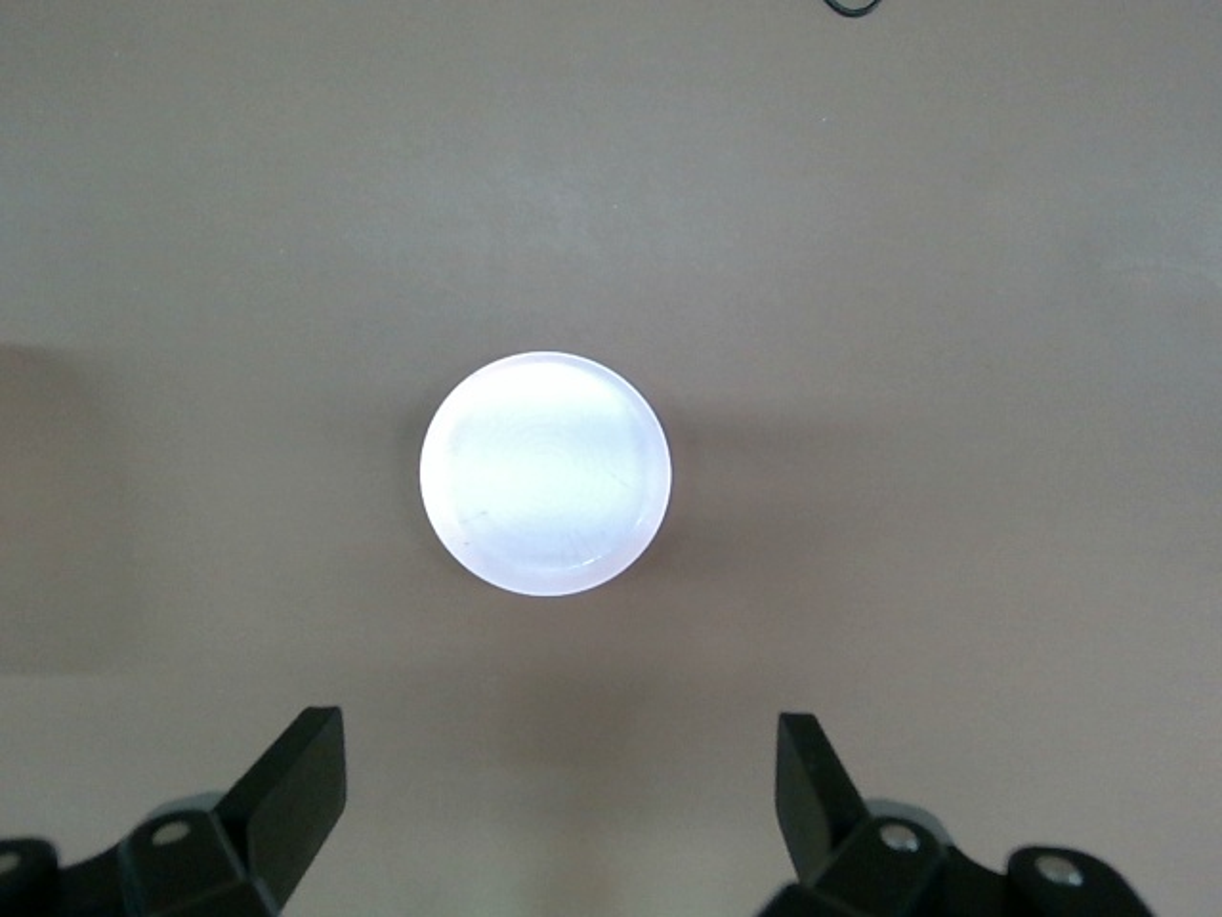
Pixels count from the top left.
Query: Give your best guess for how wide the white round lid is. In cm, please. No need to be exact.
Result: 18
